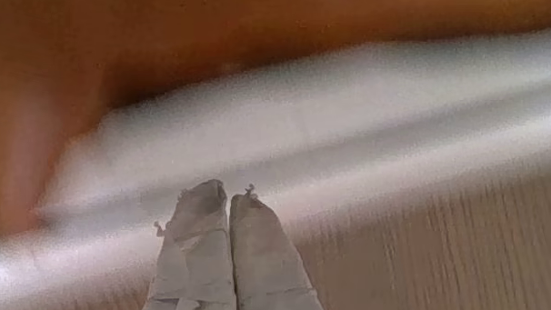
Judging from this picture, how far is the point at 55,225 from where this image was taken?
0.754 ft

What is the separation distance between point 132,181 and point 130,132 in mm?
20

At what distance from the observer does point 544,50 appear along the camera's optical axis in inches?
12.05

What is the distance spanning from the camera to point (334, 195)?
0.277 metres

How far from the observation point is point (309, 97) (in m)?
0.264

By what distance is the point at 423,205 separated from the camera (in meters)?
0.376

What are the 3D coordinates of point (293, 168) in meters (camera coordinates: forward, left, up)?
(0.266, -0.007, -0.006)

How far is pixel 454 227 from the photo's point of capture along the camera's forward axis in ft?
1.267

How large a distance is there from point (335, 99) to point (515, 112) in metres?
0.092

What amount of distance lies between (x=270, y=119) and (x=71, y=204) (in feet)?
0.299

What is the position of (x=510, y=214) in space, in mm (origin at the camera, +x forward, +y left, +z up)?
(400, -144, -39)

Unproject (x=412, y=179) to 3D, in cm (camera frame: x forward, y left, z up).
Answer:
(29.2, -6.2, -1.2)

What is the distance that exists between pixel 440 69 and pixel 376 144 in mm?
43

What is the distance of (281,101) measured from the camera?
0.852 ft

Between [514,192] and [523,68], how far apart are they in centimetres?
12.0

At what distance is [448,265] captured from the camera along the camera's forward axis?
15.25 inches

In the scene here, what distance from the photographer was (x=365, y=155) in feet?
0.911

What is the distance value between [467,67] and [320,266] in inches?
5.31
